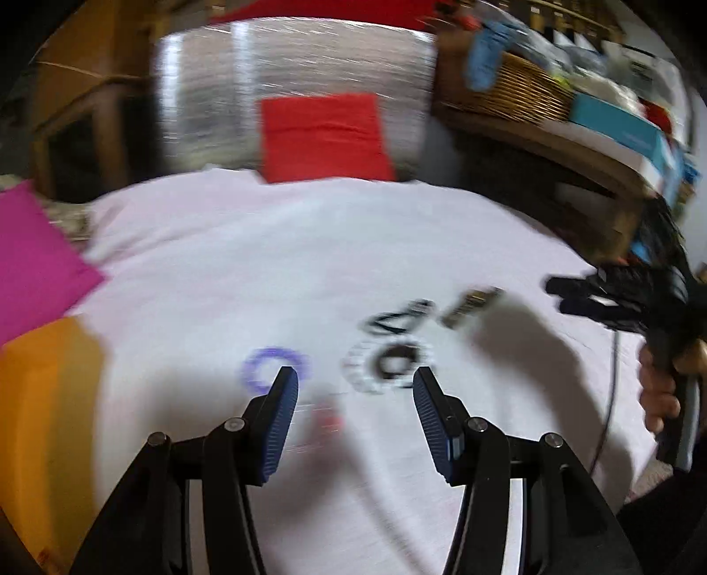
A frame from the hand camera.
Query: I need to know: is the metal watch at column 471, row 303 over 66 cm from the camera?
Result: no
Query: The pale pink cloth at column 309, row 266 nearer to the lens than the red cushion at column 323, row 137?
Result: yes
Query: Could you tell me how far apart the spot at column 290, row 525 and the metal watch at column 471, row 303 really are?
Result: 29.2 cm
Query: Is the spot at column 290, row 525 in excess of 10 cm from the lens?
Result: yes
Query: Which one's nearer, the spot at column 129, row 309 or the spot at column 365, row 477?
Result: the spot at column 365, row 477
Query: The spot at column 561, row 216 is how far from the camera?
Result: 71.4 cm
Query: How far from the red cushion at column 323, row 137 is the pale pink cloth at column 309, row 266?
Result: 58.3 cm
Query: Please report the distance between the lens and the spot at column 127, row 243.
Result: 39.3 cm
